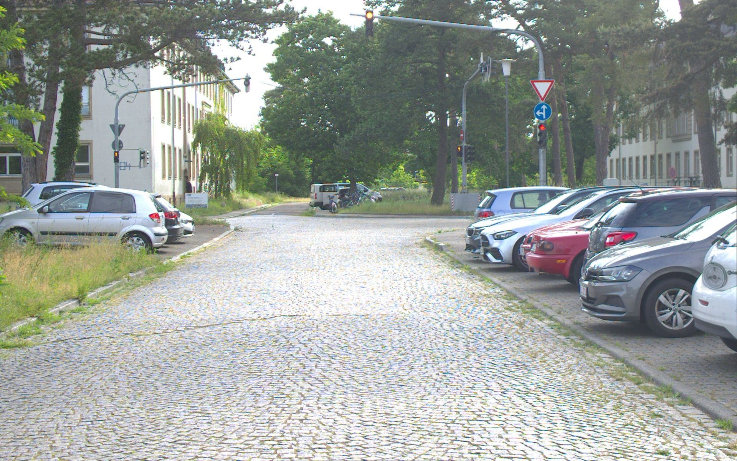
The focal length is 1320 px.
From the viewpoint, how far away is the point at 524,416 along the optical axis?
8814mm

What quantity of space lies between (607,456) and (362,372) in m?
3.43

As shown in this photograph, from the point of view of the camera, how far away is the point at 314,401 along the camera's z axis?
9224mm

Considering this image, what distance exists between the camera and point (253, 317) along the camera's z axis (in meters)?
15.0

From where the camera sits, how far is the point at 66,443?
7770mm

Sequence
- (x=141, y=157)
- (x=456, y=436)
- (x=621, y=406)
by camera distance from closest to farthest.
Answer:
(x=456, y=436), (x=621, y=406), (x=141, y=157)

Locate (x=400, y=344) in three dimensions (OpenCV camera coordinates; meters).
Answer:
(0.33, 1.14, 12.78)

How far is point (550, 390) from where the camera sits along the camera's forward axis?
32.7ft

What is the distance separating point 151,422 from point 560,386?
3.42m

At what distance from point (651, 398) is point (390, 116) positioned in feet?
208

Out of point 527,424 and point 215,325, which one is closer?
point 527,424

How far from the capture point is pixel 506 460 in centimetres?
734

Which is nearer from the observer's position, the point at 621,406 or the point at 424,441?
the point at 424,441

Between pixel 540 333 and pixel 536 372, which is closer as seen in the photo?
pixel 536 372

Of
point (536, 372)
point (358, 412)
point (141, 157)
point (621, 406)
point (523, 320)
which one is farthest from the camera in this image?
point (141, 157)

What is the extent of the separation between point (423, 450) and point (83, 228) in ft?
70.0

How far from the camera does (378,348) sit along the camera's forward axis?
12.2 meters

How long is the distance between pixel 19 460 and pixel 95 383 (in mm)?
2907

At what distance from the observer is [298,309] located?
52.8 ft

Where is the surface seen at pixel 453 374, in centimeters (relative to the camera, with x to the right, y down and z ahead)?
(71, 120, 1073)

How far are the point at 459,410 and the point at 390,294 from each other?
9.58 meters

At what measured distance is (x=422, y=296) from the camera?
59.7ft

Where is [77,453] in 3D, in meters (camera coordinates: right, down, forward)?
(-1.64, 1.29, 7.49)
